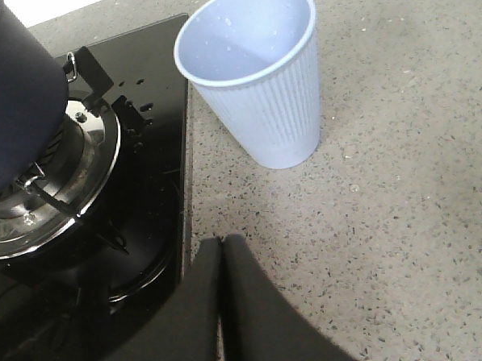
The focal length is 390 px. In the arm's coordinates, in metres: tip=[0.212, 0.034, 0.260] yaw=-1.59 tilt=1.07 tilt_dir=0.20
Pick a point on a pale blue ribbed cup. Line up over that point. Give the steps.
Pale blue ribbed cup: pixel (261, 79)
Going straight down, the gripper lands at: (324, 355)
Gap right in the image ≈ 0.009 m (measured parallel to the ground, though from here the point appears left of the landing spot)
Gap up in the image ≈ 0.110 m
Image right, in the arm's axes = (cos(yaw), sin(yaw)) = (cos(-1.59), sin(-1.59)) = (-0.019, -1.000)
Image up, in the arm's axes = (-sin(yaw), cos(yaw)) = (1.000, -0.019)
Move = gap right · image right + gap up · image up = 0.009 · (-0.019, -1.000) + 0.110 · (1.000, -0.019) = (0.110, -0.011) m
Goal = tip + move = (0.212, 0.034) + (0.110, -0.011) = (0.322, 0.023) m
Distance to move = √(0.110² + (-0.011)²) = 0.111 m
Lined up to begin with (within 0.02 m)? 0.111 ≥ 0.02, so no
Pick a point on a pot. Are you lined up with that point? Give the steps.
Pot: pixel (5, 96)
Going straight down, the gripper lands at: (324, 355)
Gap right in the image ≈ -0.150 m
Gap up in the image ≈ 0.144 m
Image right, in the arm's axes = (cos(yaw), sin(yaw)) = (cos(-1.59), sin(-1.59)) = (-0.019, -1.000)
Image up, in the arm's axes = (-sin(yaw), cos(yaw)) = (1.000, -0.019)
Move = gap right · image right + gap up · image up = -0.150 · (-0.019, -1.000) + 0.144 · (1.000, -0.019) = (0.147, 0.147) m
Goal = tip + move = (0.212, 0.034) + (0.147, 0.147) = (0.359, 0.181) m
Distance to move = √(0.147² + 0.147²) = 0.208 m
Lined up (within 0.02 m)? 0.208 ≥ 0.02, so no
